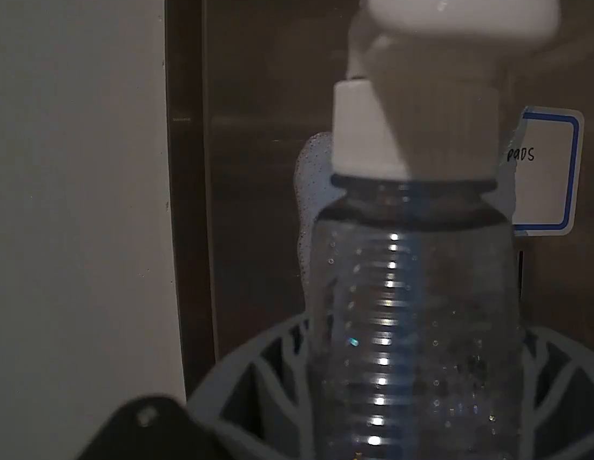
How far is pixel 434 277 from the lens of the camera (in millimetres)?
89

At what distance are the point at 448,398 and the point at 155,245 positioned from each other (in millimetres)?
193

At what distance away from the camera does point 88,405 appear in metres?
0.270

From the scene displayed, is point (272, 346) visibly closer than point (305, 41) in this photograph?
Yes

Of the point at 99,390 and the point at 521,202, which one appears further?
the point at 99,390

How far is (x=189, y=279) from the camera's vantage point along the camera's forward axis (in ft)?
0.852

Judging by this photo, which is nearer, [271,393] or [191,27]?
[271,393]

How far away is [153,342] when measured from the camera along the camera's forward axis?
26.6 centimetres

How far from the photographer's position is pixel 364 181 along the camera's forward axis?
0.312ft

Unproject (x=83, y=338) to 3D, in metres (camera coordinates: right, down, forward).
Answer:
(-0.100, 0.051, 0.262)

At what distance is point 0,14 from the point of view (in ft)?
0.744

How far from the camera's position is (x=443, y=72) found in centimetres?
8.6

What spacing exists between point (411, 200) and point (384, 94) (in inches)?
0.77

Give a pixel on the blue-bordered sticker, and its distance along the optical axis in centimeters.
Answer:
[544,168], 21.8 centimeters

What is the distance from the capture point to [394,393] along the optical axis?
89 millimetres

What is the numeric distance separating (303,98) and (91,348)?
6.22 inches

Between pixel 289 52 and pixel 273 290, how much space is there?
92mm

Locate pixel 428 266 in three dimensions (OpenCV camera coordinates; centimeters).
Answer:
(2.2, 0.7, 9.0)
